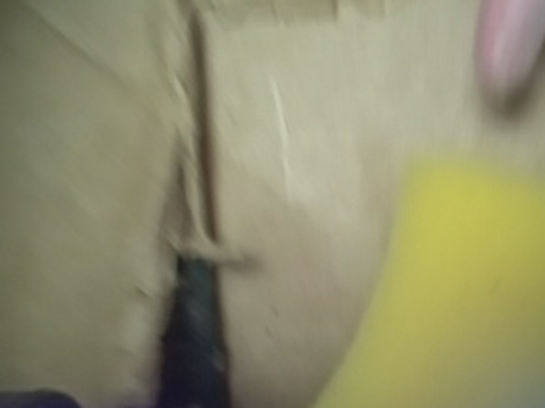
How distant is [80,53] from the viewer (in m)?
0.115

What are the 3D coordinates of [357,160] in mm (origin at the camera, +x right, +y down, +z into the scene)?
(14, -7, 101)

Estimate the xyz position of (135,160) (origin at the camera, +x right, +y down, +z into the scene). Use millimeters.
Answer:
(-25, -8, 111)

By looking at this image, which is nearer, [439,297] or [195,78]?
[439,297]

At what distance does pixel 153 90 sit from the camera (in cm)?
11.0

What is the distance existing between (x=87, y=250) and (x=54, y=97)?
30mm

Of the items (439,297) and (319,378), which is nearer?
(439,297)

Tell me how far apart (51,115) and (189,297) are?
45mm

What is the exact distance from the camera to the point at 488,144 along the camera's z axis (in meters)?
0.095

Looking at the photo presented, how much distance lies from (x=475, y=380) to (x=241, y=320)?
1.81 inches

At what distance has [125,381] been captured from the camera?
10.9 centimetres

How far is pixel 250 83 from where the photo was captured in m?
0.106

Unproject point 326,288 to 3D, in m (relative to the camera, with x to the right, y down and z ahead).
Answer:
(0.009, 0.014, 0.101)

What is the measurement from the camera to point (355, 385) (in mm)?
74

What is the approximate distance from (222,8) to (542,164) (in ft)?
0.203

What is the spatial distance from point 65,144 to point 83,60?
1.6 cm

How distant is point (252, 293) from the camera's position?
10.5 cm

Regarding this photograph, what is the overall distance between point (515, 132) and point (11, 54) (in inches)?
3.79

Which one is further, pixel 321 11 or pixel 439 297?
pixel 321 11

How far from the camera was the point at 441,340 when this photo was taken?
0.072 m

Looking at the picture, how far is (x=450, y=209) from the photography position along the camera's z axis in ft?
0.243
